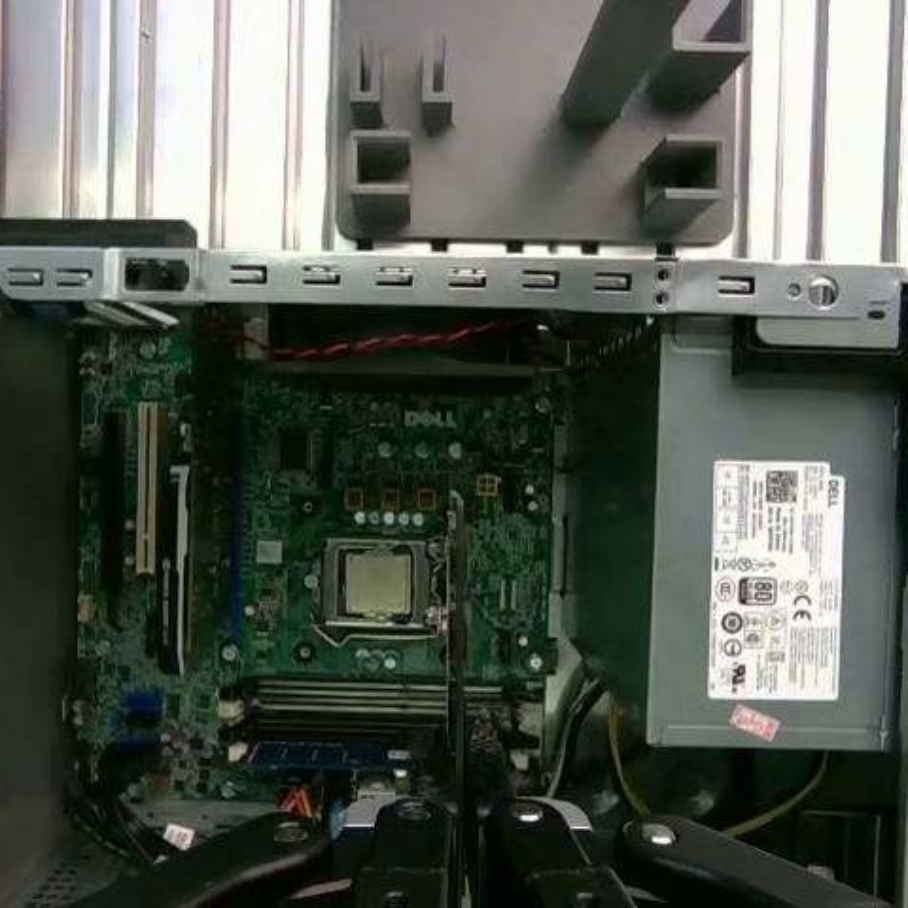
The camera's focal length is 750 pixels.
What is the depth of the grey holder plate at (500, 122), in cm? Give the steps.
True span ~ 20.8 cm
Opposite edges: (335, 122), (734, 122)
Apparent span = 734 - 335 = 399 px
Depth = focal length * true span / apparent span = 750 * 20.8 / 399 = 39.1 cm
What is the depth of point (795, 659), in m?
0.24
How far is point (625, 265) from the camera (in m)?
0.23
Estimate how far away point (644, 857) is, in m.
0.10
